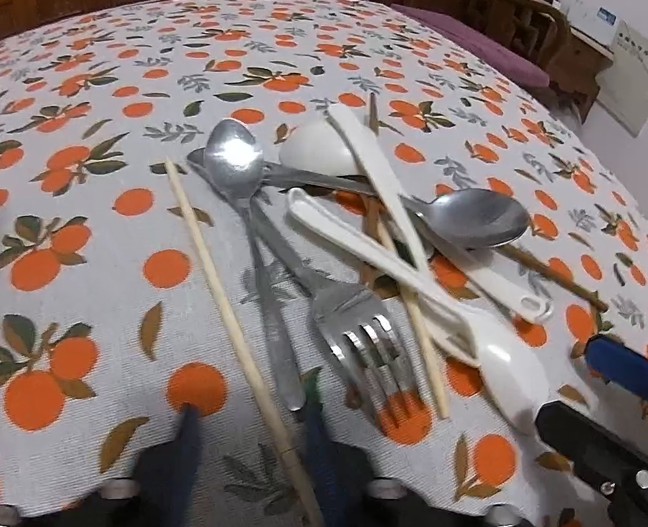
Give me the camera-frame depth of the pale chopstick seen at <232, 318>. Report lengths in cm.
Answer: 14.7cm
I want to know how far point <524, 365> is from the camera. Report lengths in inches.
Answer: 5.5in
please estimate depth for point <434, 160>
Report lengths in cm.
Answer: 25.3cm
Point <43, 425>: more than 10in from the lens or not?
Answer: no
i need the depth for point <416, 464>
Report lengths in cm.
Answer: 12.4cm
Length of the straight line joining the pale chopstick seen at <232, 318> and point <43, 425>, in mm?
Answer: 84mm
